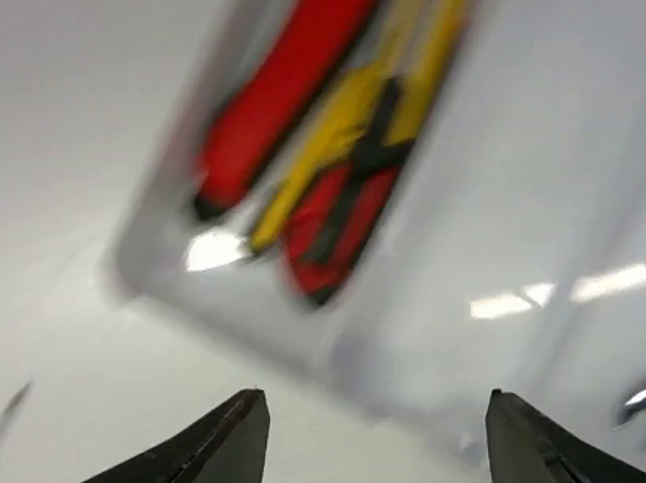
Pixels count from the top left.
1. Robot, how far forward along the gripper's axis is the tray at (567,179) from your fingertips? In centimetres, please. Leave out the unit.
14.5
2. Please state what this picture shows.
The picture is a blurry close view of a pale, translucent container holding red, yellow and black tool-like items, with two dark gripper fingers at the lower edge.
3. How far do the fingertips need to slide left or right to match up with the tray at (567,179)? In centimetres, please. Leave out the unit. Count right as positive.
8.5
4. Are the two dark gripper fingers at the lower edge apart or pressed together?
The gripper fingers are apart.
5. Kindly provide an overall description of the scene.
A pale, translucent container rests on a light surface, with elongated red, yellow and black items lying near its upper left side. Bright reflections appear on the container, and the image is noticeably blurred. Two dark gripper fingers extend into view from the bottom edge.
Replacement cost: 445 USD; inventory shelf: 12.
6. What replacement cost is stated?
445 USD
